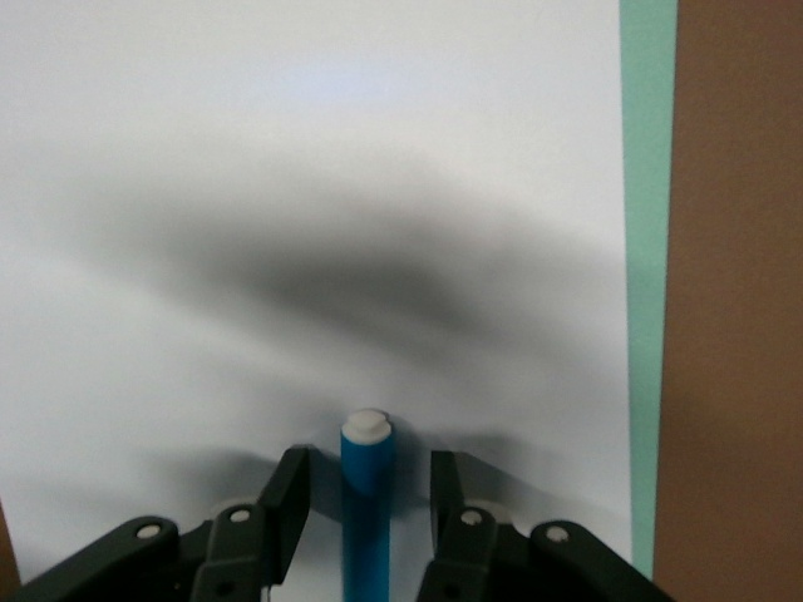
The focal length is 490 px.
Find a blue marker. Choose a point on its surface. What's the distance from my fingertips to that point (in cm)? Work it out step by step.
Where the fingertips would meet: at (372, 480), depth: about 16.4 cm
Blue marker: at (366, 502), depth: about 14.6 cm
Ahead = object depth - fingertip depth = 14.6 - 16.4 = -1.8 cm
Right of the fingertips: about 0.0 cm
Down from the fingertips: about 0.0 cm
Distance = sqrt(ahead^2 + right^2 + down^2) = sqrt((-1.8)^2 + 0.0^2 + 0.0^2) = 1.8 cm
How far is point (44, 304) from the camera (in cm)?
15.1
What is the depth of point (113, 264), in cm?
14.8
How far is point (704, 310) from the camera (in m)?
0.15
